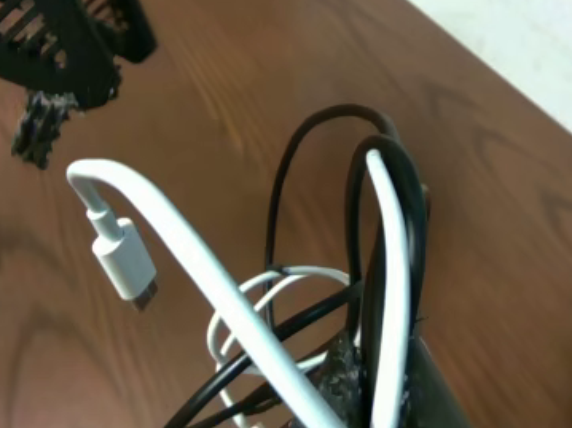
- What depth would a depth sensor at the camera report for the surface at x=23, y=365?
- 16.3 inches
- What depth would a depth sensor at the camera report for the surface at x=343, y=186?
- 20.4 inches
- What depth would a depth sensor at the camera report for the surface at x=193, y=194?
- 20.1 inches
